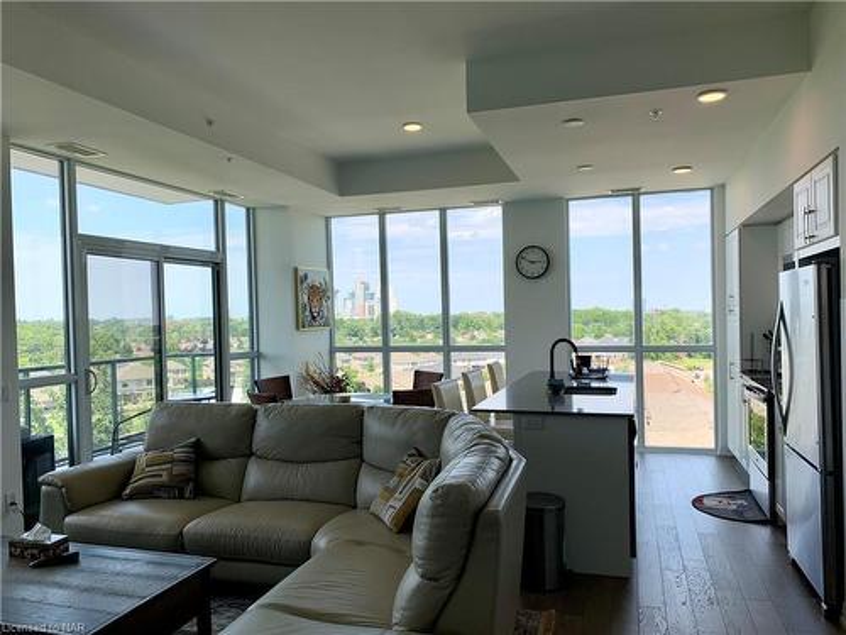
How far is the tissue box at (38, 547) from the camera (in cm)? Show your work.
Edges: (8, 550), (69, 545)
Physical span ≈ 24.8 cm
Span in the image = √((69 - 8)² + (550 - 545)²) = 61 px
Focal length ≈ 610 px
Depth = focal length × physical span / span in the image = 610 × 24.8 / 61 = 248.0 cm
